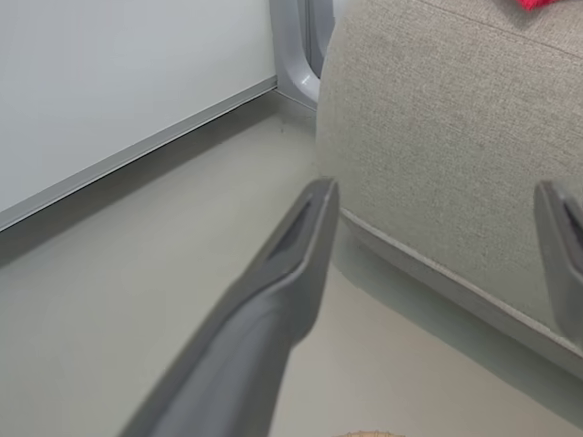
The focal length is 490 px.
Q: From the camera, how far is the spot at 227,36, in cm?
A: 61.1 centimeters.
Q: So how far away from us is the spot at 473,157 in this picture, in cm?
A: 31.7 centimeters.
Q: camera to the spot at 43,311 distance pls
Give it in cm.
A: 55.4 centimeters.
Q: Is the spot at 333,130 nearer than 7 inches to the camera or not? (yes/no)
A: No.
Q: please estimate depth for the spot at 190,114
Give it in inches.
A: 25.1 inches.
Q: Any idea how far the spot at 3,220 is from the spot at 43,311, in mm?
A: 97 millimeters.
